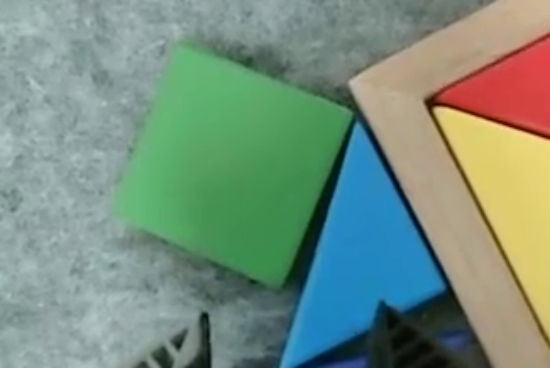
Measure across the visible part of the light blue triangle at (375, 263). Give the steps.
Actual size ≈ 2.5 cm
Edge pixels: (315, 245), (444, 285)
Size in the image = √((444 − 315)² + (285 − 245)²) = 135 px
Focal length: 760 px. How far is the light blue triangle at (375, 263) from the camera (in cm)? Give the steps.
Distance from the camera = focal length × actual size / size in the image = 760 × 2.5 / 135 = 14.1 cm
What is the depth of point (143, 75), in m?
0.154
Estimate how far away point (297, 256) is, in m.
0.148
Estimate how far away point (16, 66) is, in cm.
15.7
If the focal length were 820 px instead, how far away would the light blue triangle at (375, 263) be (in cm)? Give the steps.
Distance from the camera = focal length × actual size / size in the image = 820 × 2.5 / 135 = 15.2 cm
